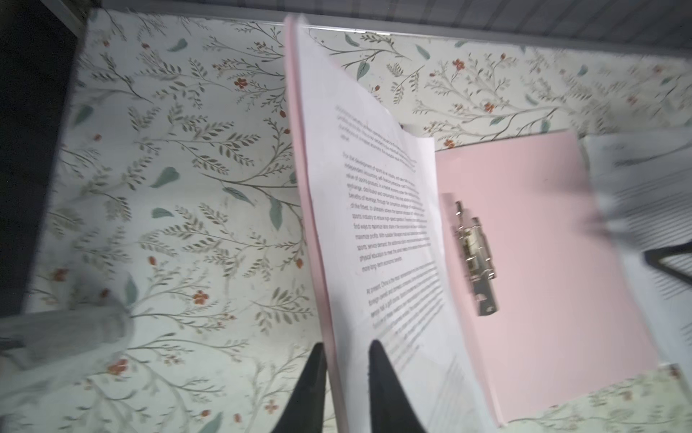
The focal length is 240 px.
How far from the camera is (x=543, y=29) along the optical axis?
0.420 meters

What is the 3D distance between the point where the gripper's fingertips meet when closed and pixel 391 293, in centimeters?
4.8

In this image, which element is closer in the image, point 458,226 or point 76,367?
point 76,367

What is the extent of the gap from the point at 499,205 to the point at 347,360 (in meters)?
0.319

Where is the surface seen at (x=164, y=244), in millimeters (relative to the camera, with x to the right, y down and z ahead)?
(-199, 28, 264)

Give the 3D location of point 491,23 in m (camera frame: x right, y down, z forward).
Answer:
(0.243, -0.302, 0.406)

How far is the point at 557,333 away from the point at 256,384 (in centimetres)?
35.5

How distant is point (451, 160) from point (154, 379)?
1.347ft

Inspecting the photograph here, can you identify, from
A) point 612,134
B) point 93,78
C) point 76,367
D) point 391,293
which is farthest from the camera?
point 612,134

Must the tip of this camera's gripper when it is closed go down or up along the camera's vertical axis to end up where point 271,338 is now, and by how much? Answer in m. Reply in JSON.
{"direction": "down", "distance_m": 0.070}

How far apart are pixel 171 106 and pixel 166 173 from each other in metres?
0.081

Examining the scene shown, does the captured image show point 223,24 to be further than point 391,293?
Yes

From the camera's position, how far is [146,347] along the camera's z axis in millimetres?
243

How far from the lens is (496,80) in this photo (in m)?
0.369

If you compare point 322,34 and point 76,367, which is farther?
point 322,34

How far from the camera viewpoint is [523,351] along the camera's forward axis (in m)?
0.287

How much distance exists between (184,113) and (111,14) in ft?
0.528

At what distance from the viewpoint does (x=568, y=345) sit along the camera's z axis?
29.6 centimetres

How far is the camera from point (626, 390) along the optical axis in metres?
0.296

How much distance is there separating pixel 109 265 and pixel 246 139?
19.1cm

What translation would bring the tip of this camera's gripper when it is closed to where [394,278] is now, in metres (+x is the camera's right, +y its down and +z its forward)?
(0.029, -0.017, 0.048)

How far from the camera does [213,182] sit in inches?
11.20

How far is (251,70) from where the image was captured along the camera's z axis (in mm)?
320

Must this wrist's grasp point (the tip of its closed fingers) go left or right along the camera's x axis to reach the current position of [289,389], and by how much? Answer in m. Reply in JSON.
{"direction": "left", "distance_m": 0.058}

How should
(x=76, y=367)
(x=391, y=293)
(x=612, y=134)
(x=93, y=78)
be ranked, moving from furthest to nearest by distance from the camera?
(x=612, y=134) > (x=93, y=78) > (x=76, y=367) > (x=391, y=293)

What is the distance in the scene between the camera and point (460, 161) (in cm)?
33.2

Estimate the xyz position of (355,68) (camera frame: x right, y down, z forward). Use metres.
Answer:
(0.013, -0.195, 0.342)
